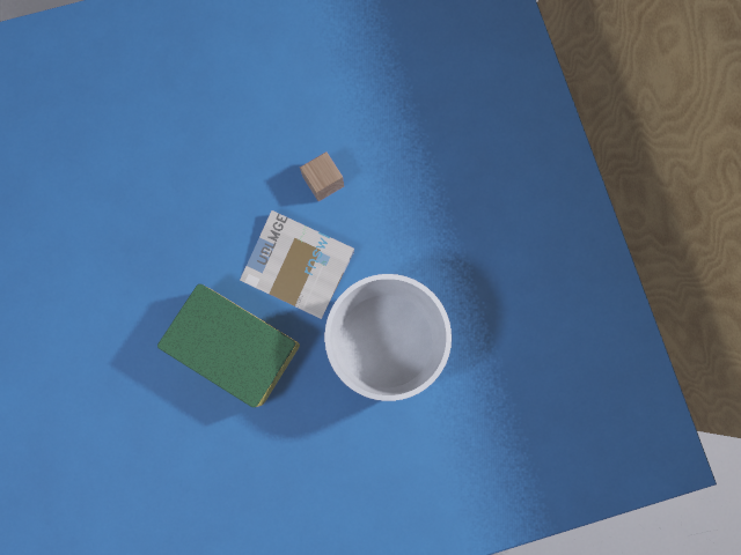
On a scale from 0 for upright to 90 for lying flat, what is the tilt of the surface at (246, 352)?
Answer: 90°
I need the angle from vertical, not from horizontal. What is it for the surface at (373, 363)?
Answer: 90°
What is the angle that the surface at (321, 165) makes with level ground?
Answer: 0°
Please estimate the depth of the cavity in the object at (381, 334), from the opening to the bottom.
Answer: 0.063 m
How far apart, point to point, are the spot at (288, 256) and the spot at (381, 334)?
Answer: 0.115 m
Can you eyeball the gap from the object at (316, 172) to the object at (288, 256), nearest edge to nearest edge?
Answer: 0.029 m
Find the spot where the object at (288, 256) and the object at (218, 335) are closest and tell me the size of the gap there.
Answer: 0.021 m
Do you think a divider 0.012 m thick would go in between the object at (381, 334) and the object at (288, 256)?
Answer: Yes
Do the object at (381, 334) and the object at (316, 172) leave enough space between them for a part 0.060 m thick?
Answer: Yes
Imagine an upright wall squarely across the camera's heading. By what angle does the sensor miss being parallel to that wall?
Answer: 80°
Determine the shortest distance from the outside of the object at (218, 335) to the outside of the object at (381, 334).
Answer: 0.030 m
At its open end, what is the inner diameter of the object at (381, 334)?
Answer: 0.095 m
